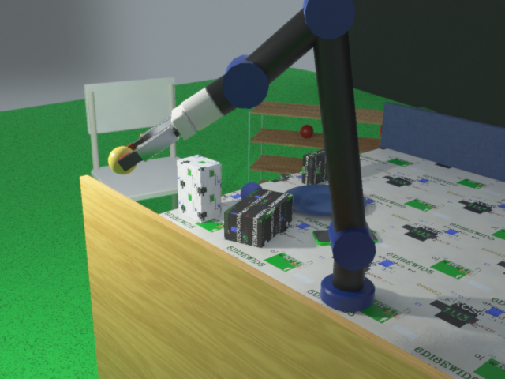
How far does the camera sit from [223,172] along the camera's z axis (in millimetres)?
4239

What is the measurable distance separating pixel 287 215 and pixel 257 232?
15.5cm

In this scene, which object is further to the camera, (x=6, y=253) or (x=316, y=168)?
(x=6, y=253)

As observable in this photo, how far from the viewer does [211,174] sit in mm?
1651

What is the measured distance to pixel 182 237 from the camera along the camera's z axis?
1.242 m

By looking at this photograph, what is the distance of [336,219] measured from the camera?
123.6cm

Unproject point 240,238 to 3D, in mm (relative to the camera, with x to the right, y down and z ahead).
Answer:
(-30, 122, 1557)

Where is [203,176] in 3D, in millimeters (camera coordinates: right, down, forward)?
(-126, -34, 1633)

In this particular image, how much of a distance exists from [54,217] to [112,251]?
2145mm

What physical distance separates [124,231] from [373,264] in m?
0.581

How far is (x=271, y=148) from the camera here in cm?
475.2

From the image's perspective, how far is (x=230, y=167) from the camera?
4.332 meters

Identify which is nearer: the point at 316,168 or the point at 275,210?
the point at 275,210

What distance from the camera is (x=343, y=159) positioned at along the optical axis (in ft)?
3.864

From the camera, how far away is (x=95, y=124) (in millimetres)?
2817

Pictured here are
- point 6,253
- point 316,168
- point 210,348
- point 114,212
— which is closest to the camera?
point 210,348

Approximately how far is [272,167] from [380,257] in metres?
1.580

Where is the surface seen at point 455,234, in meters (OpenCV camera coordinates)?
(0.528, 0.116, 1.629)

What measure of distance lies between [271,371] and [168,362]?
0.374 m

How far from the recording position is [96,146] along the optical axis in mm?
2847

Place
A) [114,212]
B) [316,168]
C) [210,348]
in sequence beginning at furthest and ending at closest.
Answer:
1. [316,168]
2. [114,212]
3. [210,348]

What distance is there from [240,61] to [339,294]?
504mm
